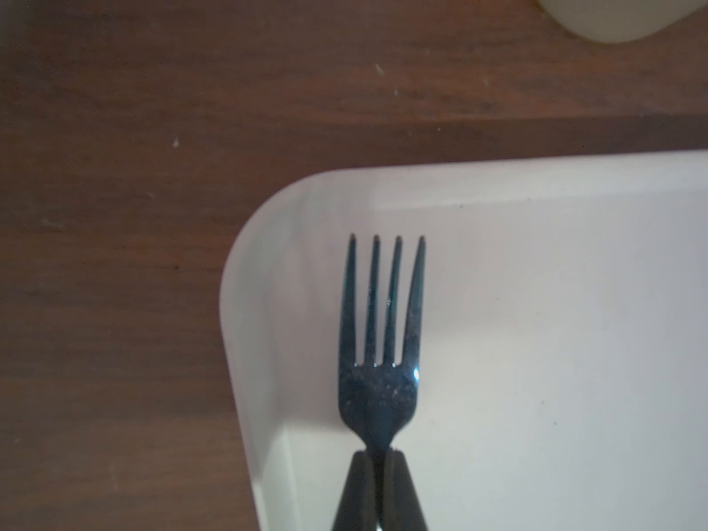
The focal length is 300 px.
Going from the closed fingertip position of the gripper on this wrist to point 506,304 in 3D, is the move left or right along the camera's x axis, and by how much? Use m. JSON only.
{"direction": "right", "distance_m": 0.049}

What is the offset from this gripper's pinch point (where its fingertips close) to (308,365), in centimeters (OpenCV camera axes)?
(-2.2, -2.4, 0.8)

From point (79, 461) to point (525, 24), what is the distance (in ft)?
0.641

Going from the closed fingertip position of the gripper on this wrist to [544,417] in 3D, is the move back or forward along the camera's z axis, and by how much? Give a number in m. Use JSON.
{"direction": "forward", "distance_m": 0.021}

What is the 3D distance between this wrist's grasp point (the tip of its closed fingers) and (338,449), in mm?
20

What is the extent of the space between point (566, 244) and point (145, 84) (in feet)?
0.467

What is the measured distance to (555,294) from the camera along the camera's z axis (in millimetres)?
106

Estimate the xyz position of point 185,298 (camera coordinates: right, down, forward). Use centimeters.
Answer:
(-5.3, 1.0, 9.8)

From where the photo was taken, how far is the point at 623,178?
102 mm

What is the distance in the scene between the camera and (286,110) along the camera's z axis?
0.093m

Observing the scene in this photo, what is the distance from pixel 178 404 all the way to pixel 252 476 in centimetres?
3.5

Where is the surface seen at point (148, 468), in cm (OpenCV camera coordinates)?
(-7.0, 6.5, 10.3)

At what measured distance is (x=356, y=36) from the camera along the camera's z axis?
93 mm

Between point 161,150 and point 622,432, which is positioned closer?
point 161,150

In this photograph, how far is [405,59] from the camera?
94 millimetres

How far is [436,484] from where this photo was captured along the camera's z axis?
0.112 meters

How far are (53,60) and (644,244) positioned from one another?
0.650ft

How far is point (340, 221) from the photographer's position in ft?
0.320

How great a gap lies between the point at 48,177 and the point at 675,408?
0.242 meters

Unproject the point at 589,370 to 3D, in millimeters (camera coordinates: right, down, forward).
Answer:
(96, 40, 112)

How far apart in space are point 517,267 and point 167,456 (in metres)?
0.137

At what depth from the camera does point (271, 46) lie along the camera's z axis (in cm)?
9.2

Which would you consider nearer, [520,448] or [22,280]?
[22,280]

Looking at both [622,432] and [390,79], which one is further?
[622,432]

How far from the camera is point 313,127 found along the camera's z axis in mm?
94
